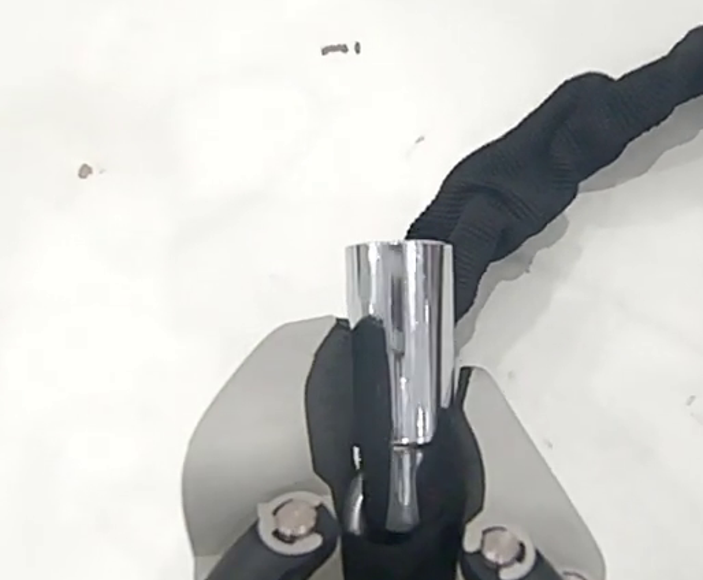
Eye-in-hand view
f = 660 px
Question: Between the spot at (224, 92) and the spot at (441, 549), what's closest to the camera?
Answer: The spot at (441, 549).

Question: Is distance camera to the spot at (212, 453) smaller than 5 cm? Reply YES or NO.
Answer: NO.

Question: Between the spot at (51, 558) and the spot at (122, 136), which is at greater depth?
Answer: The spot at (122, 136).

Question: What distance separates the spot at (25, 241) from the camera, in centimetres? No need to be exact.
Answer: 19 cm.

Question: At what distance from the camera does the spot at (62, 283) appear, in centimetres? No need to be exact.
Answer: 18 cm.

